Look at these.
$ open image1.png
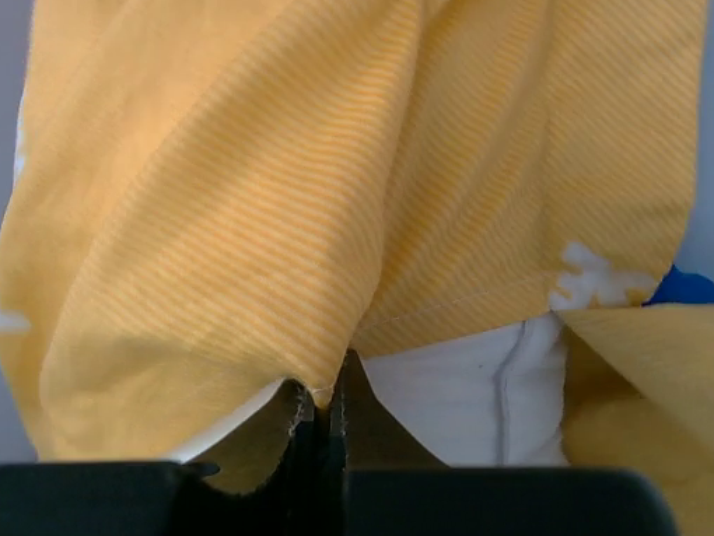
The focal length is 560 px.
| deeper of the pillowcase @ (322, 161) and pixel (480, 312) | pixel (480, 312) |
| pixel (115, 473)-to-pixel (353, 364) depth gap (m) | 0.096 |
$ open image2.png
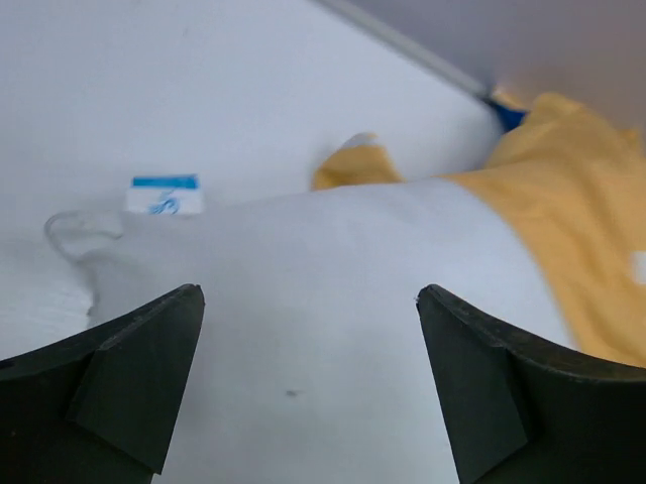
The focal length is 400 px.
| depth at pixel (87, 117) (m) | 0.352 |
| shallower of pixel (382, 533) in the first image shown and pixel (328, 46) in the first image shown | pixel (382, 533) in the first image shown |
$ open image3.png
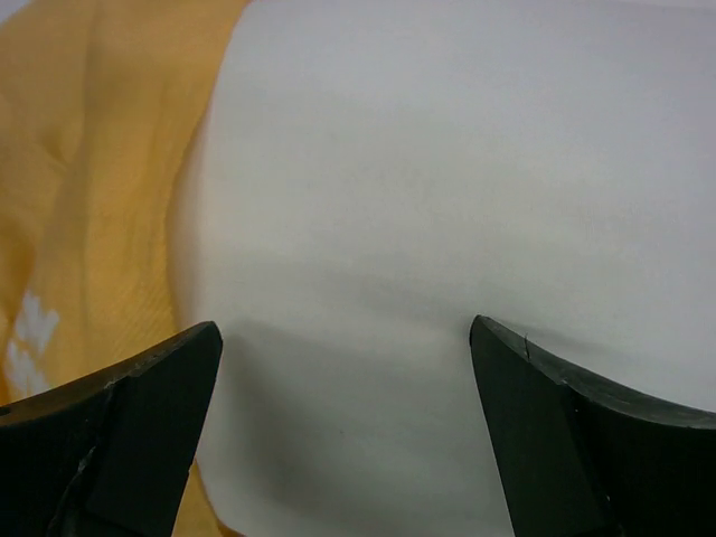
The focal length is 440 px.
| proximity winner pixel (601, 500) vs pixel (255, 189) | pixel (601, 500) |
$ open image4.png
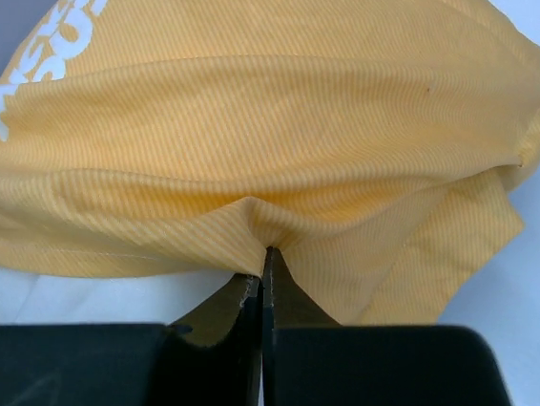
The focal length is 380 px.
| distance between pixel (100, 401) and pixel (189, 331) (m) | 0.044 |
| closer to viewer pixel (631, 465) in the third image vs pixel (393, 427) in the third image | pixel (631, 465) in the third image |
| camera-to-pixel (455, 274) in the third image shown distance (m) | 0.156 |
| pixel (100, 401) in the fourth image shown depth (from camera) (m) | 0.030 |
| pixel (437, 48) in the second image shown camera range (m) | 0.508 |
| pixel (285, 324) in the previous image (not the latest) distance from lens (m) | 0.164 |
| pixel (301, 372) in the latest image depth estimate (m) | 0.031 |
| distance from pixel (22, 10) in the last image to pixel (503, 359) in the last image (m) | 0.616 |
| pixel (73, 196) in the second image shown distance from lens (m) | 0.322 |
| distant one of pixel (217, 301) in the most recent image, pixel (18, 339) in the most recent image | pixel (217, 301) in the most recent image |
